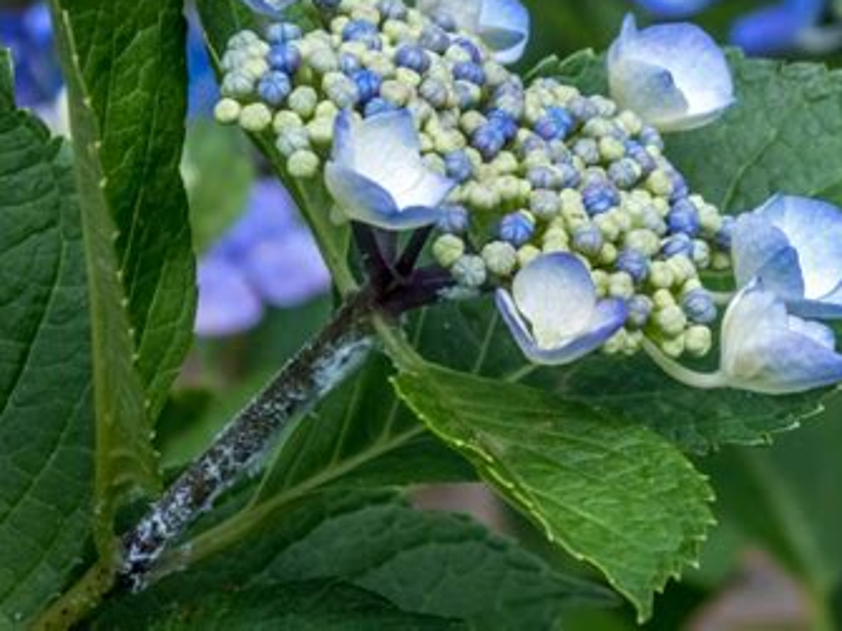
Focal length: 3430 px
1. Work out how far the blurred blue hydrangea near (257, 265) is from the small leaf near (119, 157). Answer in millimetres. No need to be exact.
341 millimetres.
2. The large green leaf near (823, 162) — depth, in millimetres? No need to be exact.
549 millimetres.
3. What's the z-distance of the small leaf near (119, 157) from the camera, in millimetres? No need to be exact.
486 millimetres.
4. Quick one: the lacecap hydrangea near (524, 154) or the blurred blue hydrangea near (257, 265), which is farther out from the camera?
The blurred blue hydrangea.
